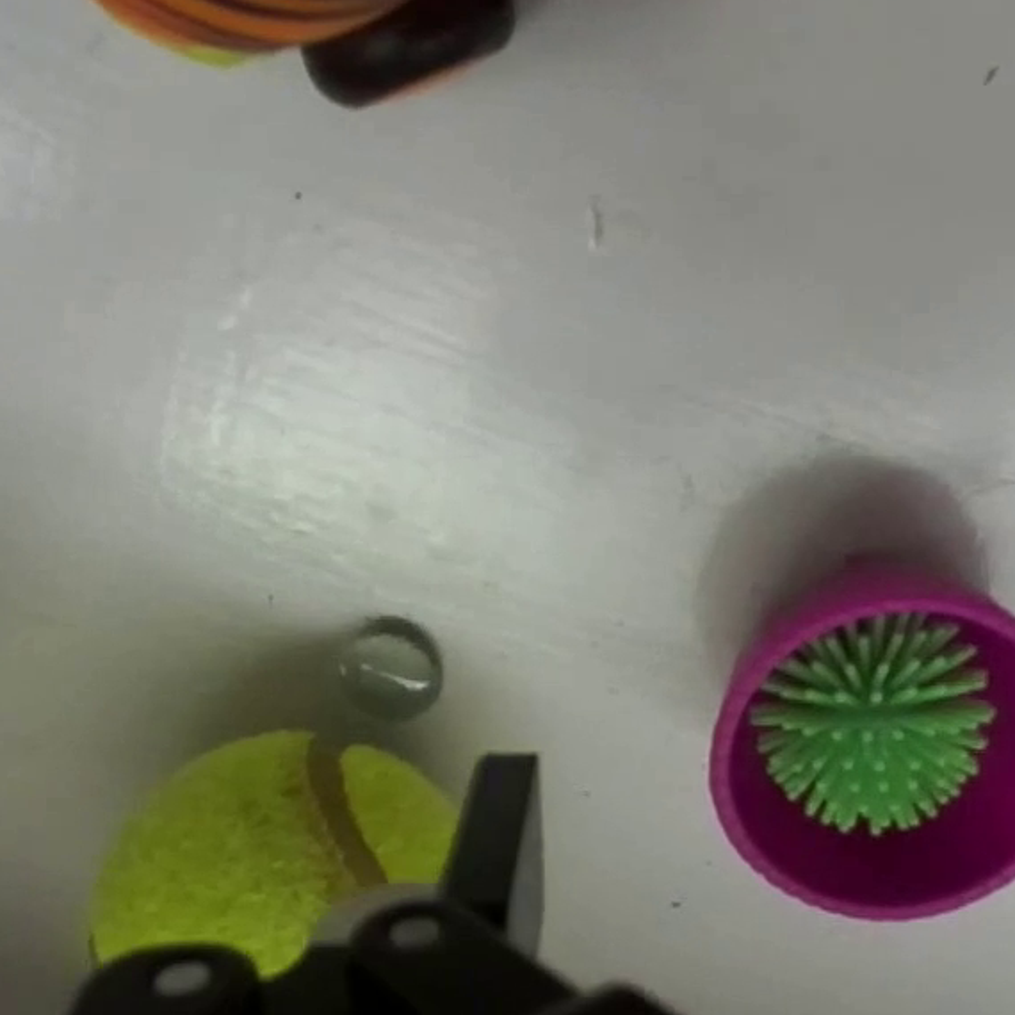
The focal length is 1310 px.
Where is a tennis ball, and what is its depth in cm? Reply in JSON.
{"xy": [244, 850], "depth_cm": 19.7}
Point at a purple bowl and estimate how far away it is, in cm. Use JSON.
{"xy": [917, 873], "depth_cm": 22.3}
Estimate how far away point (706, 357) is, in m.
0.208
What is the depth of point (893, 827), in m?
0.227
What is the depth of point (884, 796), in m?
0.222
